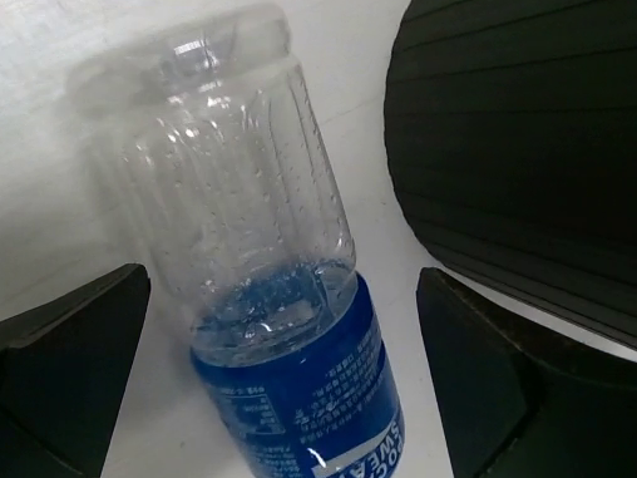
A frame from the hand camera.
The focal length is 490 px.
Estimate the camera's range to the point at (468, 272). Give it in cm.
22.9 cm

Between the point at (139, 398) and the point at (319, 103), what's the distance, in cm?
13.1 cm

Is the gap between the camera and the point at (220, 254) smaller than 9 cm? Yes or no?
no

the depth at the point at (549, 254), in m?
0.166 m

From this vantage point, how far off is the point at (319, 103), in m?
0.195 m

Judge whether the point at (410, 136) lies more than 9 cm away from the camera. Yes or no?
yes

